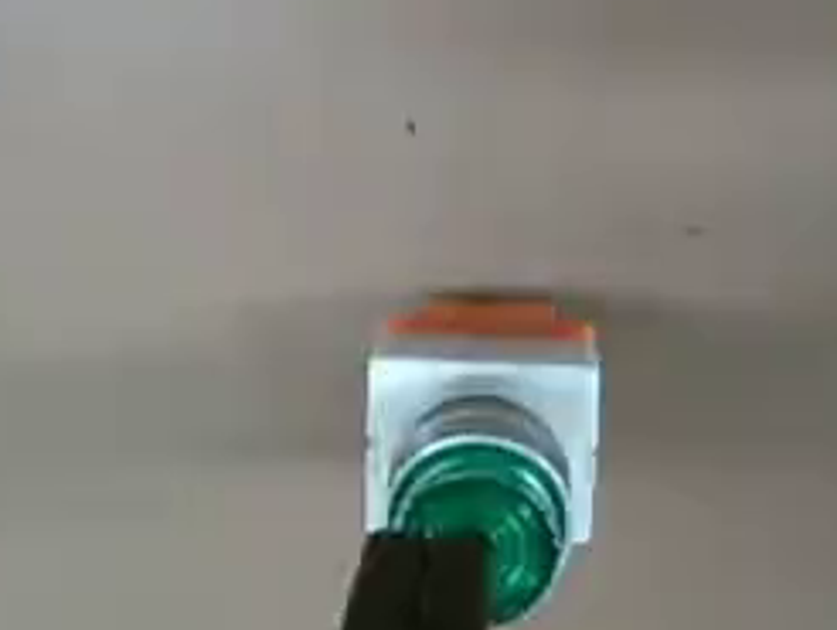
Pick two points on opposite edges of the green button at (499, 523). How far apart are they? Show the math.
True span ≈ 2.6 cm
Endpoints: (421, 451), (553, 573)
Apparent span = sqrt((553 - 421)^2 + (573 - 451)^2) = 180 px
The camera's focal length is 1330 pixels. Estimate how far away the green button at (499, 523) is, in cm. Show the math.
Distance = focal length * true span / apparent span = 1330 * 2.6 / 180 = 19.2 cm
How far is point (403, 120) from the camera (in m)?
0.246
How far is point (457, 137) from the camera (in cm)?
24.6
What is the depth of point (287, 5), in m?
0.241
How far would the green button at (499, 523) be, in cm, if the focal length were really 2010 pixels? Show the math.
Distance = focal length * true span / apparent span = 2010 * 2.6 / 180 = 29.0 cm
